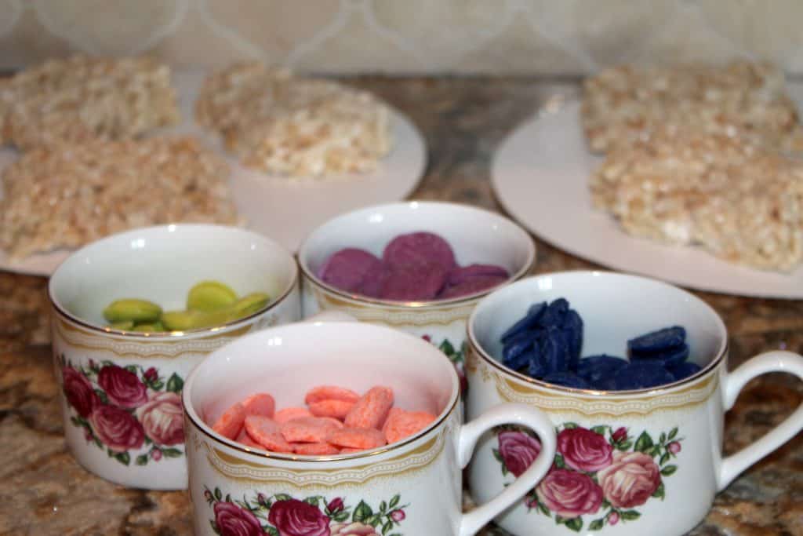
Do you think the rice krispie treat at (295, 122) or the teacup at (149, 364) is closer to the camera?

The teacup.

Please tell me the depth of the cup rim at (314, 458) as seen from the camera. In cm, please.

Approximately 47.5 cm.

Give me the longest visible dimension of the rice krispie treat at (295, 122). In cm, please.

Approximately 9.6 cm.

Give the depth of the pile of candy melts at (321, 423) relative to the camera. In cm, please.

Approximately 51.5 cm.

